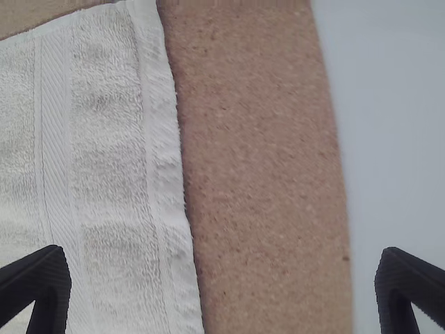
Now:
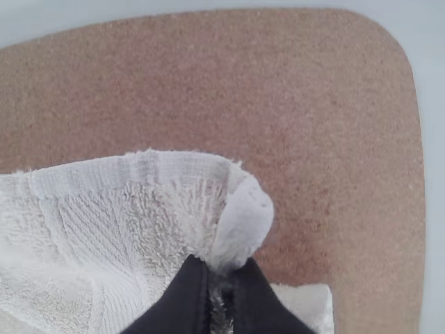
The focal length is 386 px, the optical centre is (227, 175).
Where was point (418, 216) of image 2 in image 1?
[314, 41]
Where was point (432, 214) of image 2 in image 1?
[332, 42]
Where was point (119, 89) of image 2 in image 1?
out of view
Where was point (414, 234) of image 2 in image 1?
[312, 57]
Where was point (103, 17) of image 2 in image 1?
out of view
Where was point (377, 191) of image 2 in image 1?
[264, 21]
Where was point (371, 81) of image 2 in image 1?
out of view
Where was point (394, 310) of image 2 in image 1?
[303, 135]
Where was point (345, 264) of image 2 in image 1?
[238, 85]
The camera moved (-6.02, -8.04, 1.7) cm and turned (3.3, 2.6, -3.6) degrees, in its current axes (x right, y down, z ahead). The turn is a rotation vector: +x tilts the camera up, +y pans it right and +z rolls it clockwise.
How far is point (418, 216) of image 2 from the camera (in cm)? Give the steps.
In image 1: (314, 41)
Lens distortion: too large to triangulate
Estimated depth ≈ 18.1 cm
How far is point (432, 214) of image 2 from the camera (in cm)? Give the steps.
In image 1: (332, 42)
Lens distortion: too large to triangulate
Estimated depth ≈ 18.2 cm
